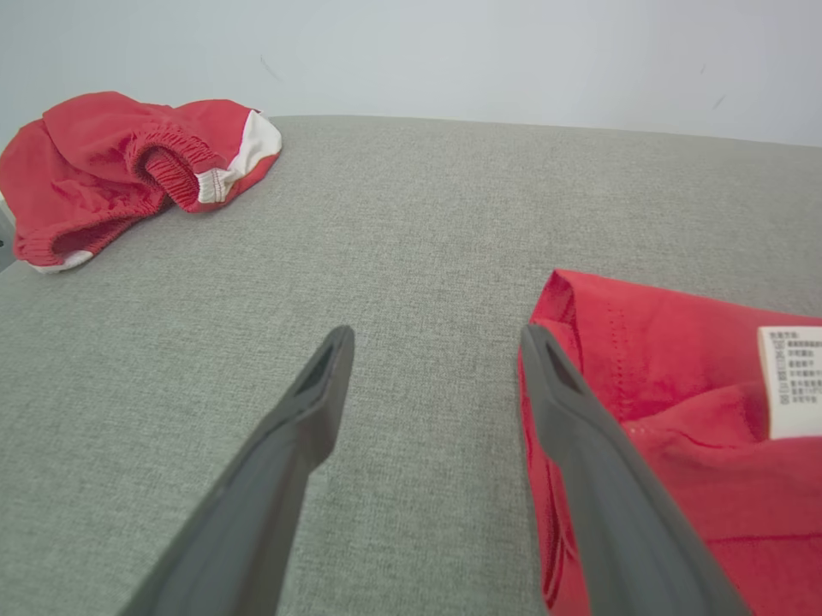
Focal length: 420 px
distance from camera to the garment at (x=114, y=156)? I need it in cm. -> 26.8
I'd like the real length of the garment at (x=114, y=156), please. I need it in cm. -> 18.5
